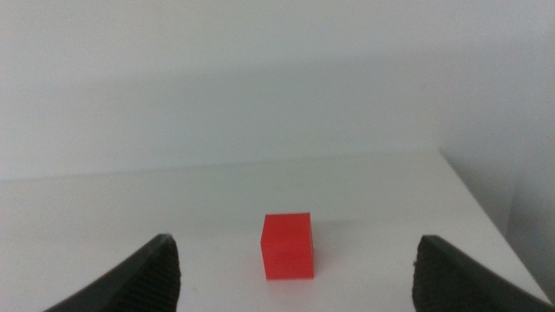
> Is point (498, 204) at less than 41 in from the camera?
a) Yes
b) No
a
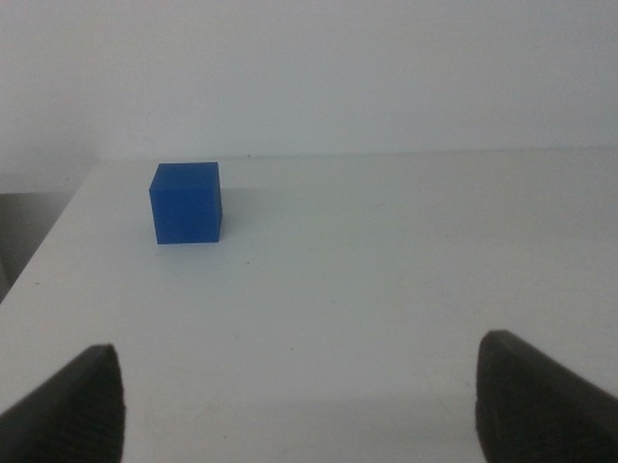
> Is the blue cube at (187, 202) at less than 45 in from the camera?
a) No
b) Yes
b
